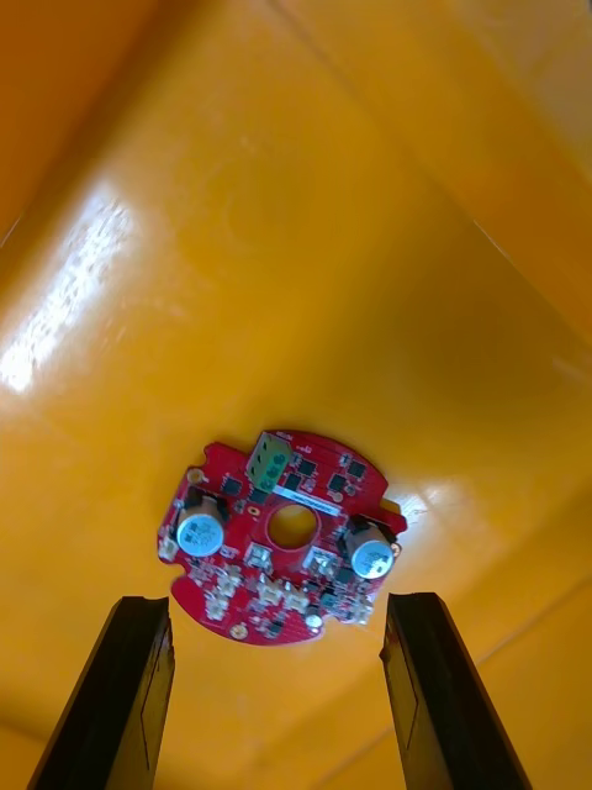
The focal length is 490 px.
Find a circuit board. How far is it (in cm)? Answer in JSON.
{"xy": [218, 522], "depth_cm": 16.3}
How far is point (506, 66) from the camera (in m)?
0.14
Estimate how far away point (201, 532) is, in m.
0.16
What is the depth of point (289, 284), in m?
0.16
